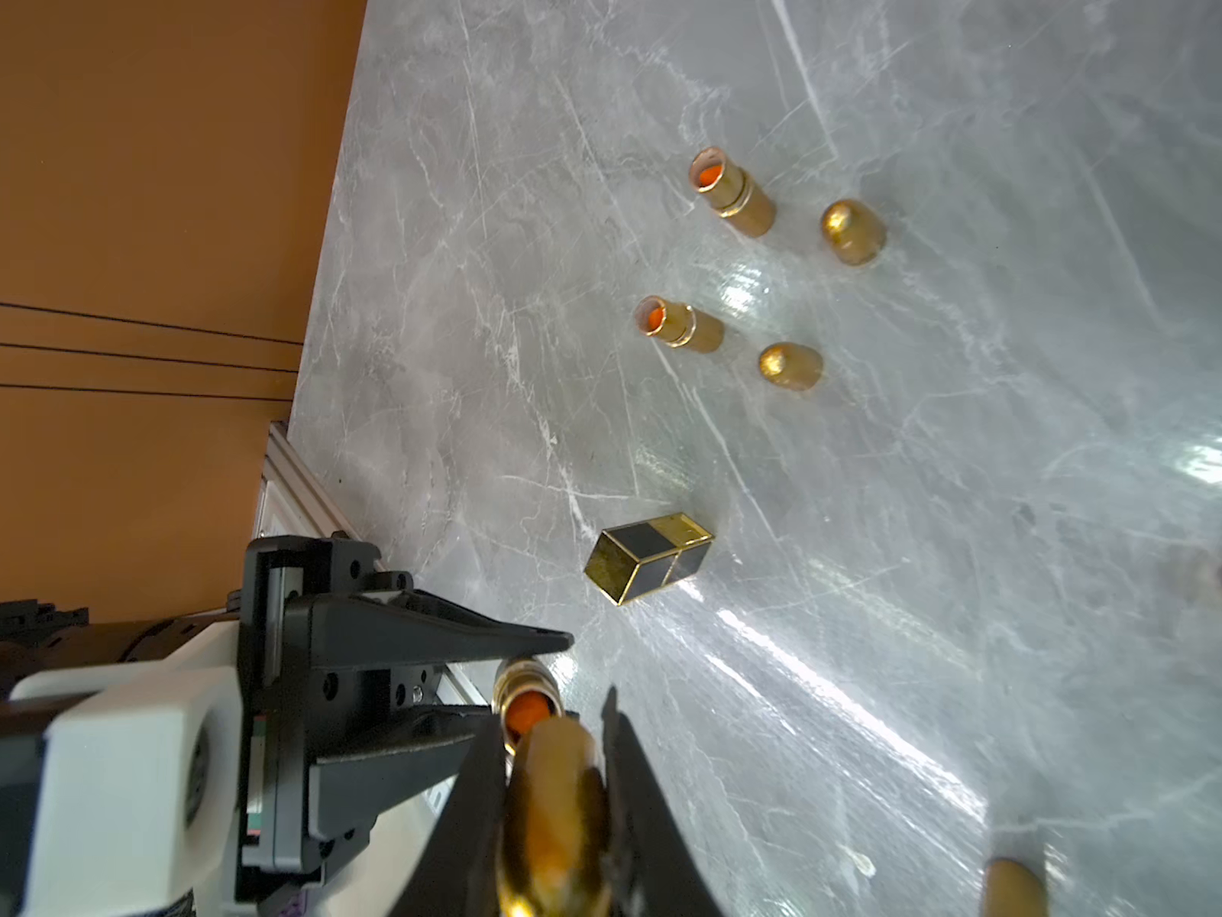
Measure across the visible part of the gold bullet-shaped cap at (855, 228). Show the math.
Real size: about 2.0 cm
Edge pixels: (831, 245), (876, 214)
Size in the image = sqrt((876 - 831)^2 + (245 - 214)^2) = 55 px
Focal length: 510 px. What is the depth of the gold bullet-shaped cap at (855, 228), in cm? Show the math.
Distance from the camera = focal length * real size / size in the image = 510 * 2.0 / 55 = 18.5 cm
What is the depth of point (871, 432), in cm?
22.2
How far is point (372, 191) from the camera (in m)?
0.487
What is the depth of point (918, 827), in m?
0.212
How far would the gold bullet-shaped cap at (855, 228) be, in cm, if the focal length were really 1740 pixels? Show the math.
Distance from the camera = focal length * real size / size in the image = 1740 * 2.0 / 55 = 63.3 cm
